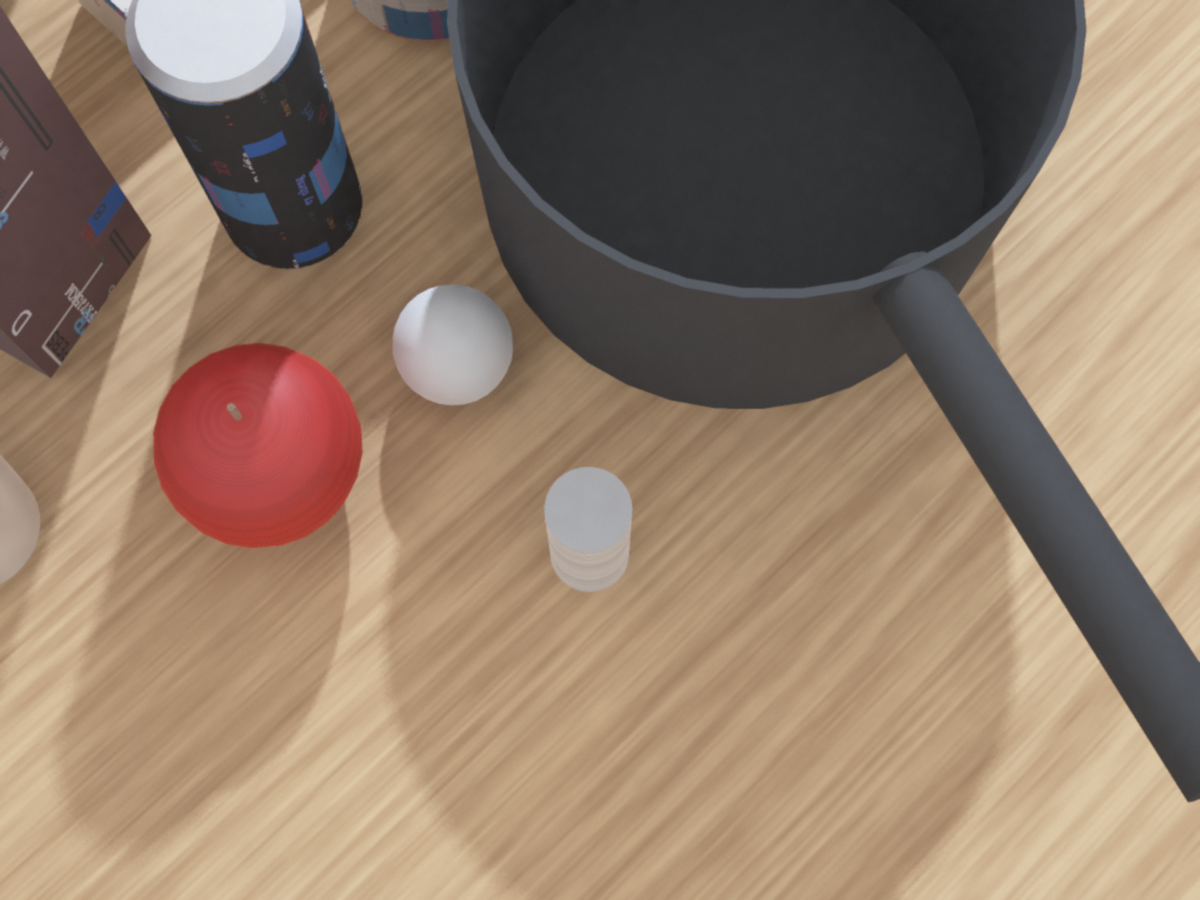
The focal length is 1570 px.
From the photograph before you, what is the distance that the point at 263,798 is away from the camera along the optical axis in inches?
21.08

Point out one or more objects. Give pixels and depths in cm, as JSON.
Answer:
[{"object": "cylinder", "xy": [588, 528], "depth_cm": 49.7}]

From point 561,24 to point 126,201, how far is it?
0.593 feet

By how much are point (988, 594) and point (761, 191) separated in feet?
0.564

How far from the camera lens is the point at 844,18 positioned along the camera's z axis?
2.023ft

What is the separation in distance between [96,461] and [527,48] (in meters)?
0.226

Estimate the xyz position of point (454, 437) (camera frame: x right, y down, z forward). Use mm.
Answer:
(-53, -5, 572)

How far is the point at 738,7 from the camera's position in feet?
2.027

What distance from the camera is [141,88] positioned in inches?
24.12

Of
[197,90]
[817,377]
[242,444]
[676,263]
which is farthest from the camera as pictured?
[676,263]

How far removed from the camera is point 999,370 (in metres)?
0.452

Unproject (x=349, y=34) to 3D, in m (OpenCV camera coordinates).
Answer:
(-0.099, -0.164, 0.619)

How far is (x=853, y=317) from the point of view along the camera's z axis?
19.33 inches

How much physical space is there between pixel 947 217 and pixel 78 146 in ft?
1.023

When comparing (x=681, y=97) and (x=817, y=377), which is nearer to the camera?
(x=817, y=377)

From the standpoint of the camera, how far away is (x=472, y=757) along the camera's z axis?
0.539 metres

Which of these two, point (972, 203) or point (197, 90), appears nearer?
point (197, 90)

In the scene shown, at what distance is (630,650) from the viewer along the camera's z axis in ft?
1.803
